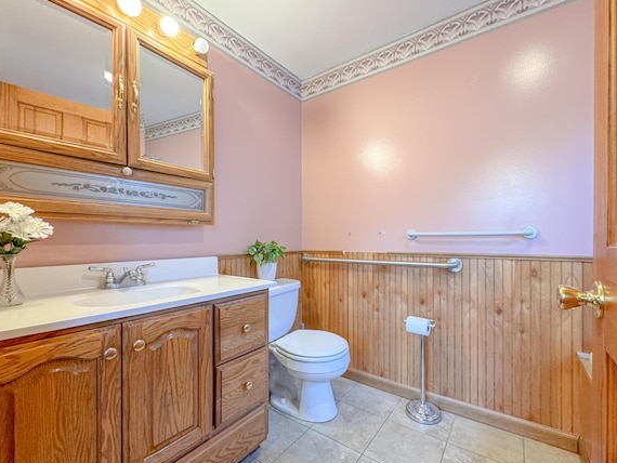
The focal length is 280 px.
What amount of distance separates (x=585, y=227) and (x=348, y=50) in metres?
1.72

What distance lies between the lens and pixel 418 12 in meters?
1.60

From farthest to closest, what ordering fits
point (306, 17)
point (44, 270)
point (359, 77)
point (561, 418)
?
point (359, 77), point (306, 17), point (561, 418), point (44, 270)

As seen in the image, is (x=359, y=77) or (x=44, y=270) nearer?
(x=44, y=270)

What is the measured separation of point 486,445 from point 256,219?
1803mm

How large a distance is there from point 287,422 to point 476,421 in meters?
1.07

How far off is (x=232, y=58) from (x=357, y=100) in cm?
87

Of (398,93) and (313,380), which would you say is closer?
(313,380)

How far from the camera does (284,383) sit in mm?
1757

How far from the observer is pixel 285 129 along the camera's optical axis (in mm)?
2142

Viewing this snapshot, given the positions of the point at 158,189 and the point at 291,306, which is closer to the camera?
the point at 158,189

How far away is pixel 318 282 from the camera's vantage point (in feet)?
7.04

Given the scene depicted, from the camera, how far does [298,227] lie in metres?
2.23

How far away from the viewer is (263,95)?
198cm

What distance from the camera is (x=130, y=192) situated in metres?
1.30

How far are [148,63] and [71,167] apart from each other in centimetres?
63

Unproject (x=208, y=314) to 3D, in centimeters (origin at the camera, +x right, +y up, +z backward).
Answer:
(-39, -32, -108)

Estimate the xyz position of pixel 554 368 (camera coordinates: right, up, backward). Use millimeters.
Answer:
(1237, -689, -1329)

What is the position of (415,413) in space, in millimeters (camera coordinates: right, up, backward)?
(626, -1069, -1563)

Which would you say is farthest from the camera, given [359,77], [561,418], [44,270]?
[359,77]

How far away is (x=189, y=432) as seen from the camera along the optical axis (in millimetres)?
1016

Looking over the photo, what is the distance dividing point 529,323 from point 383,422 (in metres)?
0.95

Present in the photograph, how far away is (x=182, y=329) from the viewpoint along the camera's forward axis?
100cm
